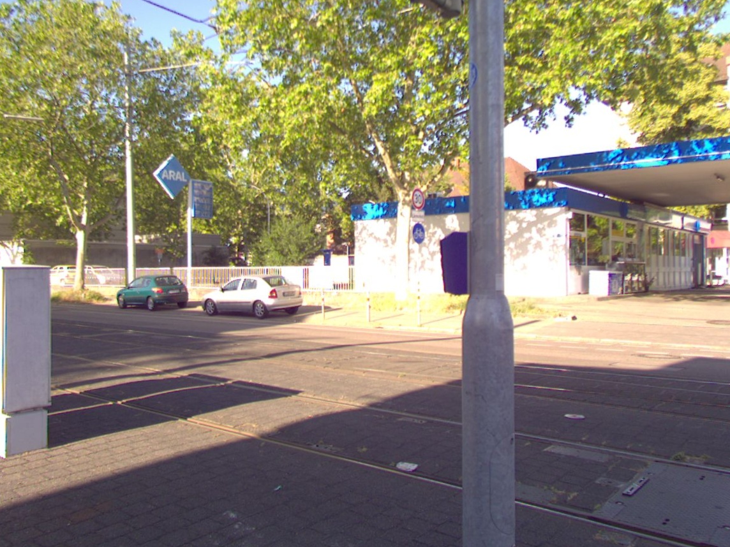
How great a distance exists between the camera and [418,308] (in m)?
20.9

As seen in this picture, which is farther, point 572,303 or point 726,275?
point 726,275

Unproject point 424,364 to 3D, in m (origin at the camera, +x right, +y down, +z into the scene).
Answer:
(0.83, 1.26, 9.13)

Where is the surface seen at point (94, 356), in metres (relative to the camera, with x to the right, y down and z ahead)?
(-4.42, 1.32, 10.10)

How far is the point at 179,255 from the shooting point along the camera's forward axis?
1975 inches

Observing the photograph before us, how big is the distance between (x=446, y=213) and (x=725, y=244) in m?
33.5

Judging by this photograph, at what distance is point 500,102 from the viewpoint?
1.91 m

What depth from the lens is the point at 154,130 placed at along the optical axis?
31388 mm

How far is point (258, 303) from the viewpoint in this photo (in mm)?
21166

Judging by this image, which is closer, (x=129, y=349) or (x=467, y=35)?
(x=467, y=35)

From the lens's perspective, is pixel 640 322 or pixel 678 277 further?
pixel 678 277

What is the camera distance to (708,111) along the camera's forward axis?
167 ft

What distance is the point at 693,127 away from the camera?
177 feet

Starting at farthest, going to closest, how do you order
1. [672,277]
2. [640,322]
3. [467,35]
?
1. [672,277]
2. [640,322]
3. [467,35]

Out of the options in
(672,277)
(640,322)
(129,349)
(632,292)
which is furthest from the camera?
(672,277)

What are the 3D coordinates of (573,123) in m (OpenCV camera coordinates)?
(6.70, -4.73, 21.03)

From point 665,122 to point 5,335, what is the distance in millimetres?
53696

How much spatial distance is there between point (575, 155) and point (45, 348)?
21.1 meters

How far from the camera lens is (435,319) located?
19.2 metres

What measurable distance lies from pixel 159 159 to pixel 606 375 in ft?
94.1

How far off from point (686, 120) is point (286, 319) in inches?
1676

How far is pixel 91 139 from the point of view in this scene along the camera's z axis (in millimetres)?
29749

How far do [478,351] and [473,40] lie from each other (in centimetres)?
965
